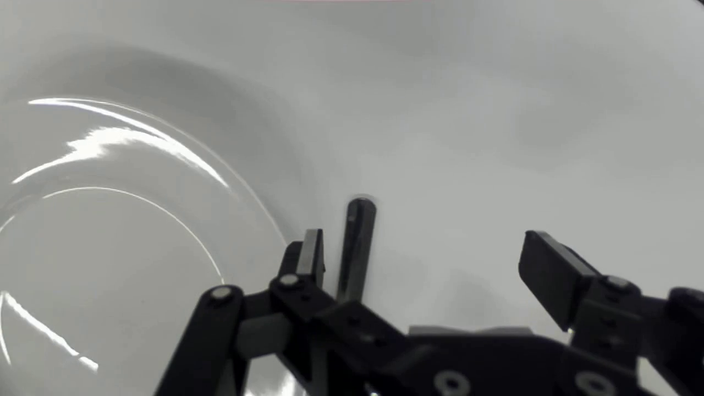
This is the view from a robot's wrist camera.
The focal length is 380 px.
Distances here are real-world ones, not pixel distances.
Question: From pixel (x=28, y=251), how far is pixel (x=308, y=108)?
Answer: Roughly 0.190 meters in a straight line.

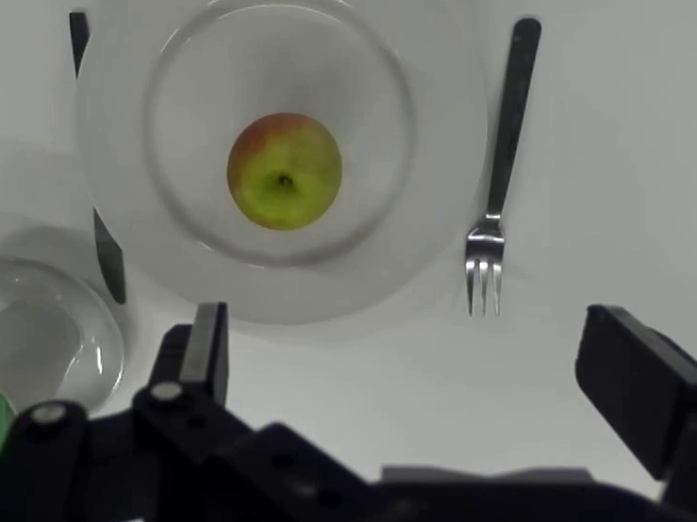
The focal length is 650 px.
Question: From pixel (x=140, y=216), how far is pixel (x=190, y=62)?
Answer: Roughly 0.109 meters in a straight line.

